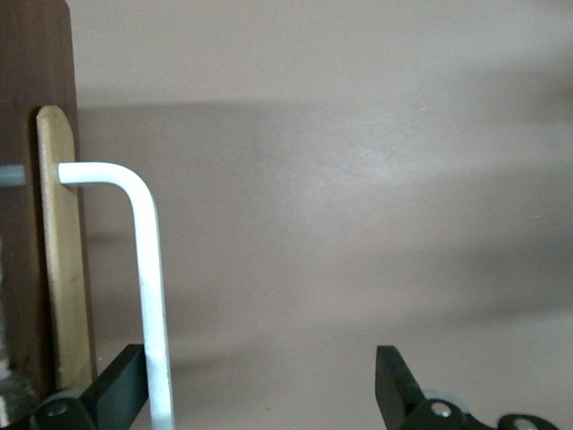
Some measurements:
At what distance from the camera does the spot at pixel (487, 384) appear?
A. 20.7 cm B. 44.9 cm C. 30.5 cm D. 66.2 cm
C
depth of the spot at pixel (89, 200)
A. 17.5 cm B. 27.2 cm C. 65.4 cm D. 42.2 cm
B
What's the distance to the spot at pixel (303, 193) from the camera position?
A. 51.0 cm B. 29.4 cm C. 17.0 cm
B
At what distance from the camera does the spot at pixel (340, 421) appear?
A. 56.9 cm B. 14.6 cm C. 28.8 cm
C
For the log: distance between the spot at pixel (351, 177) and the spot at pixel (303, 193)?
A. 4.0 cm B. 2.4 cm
A
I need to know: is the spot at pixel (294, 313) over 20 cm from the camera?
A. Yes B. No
A
